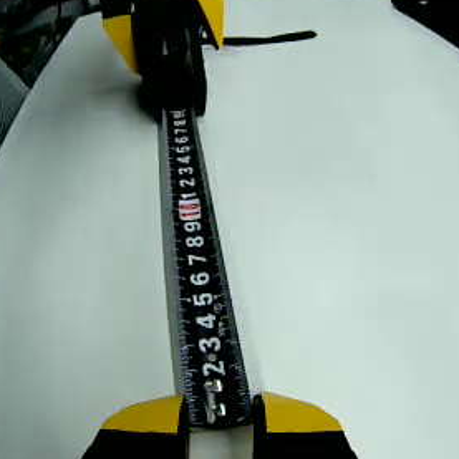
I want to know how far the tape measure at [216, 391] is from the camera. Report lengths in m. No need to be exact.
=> 0.11m
